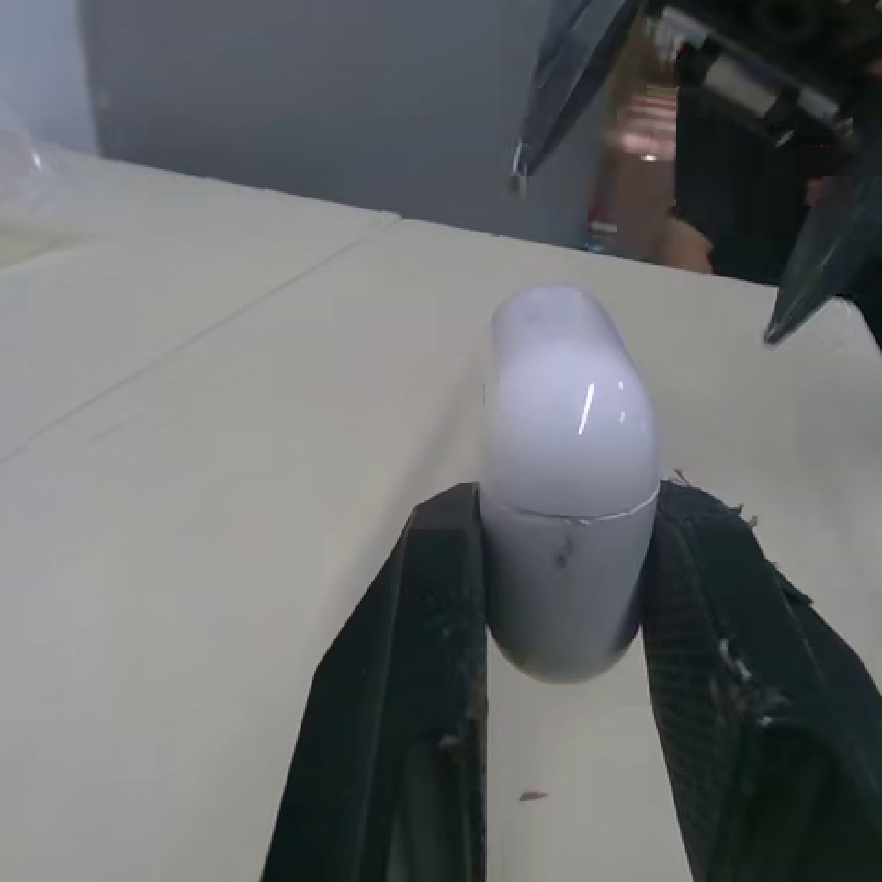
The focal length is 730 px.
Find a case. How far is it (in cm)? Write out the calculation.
Location: (570, 467)
Endpoints: (480, 477), (658, 491)
Apparent span = √((658 − 480)² + (491 − 477)²) = 179 px
Actual span ≈ 1.9 cm
Distance = focal length × actual span ÷ apparent span = 730 × 1.9 ÷ 179 = 7.7 cm
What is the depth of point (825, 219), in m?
0.156
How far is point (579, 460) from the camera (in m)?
0.073
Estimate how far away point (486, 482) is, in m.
0.080
